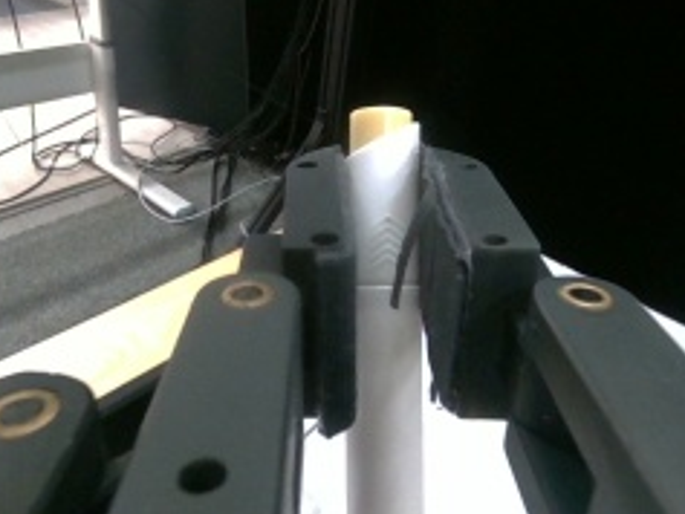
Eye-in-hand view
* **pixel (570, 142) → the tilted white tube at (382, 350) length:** 1.29 m
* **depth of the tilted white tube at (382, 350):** 0.11 m
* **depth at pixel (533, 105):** 1.31 m
